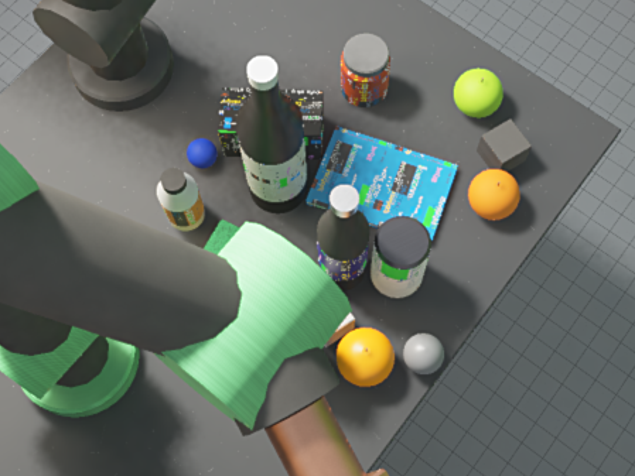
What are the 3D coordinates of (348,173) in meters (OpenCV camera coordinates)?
(0.041, -0.085, 1.208)

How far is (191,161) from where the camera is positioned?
47.34 inches

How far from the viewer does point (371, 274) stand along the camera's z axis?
1.158 metres

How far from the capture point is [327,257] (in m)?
1.065

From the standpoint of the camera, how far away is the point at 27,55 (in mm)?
2378

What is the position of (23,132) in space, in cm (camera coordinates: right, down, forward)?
(-39.5, -14.3, 124.9)

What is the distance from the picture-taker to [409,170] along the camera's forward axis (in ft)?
3.965

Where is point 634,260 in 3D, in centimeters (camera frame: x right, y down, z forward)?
(74.9, 5.4, 216.0)

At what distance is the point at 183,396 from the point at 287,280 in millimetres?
506

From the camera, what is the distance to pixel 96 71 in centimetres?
122.5

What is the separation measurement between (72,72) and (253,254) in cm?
67.4

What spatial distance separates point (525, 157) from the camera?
3.963ft

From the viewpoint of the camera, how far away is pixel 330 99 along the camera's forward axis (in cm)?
126.0

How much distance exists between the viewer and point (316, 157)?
1222mm
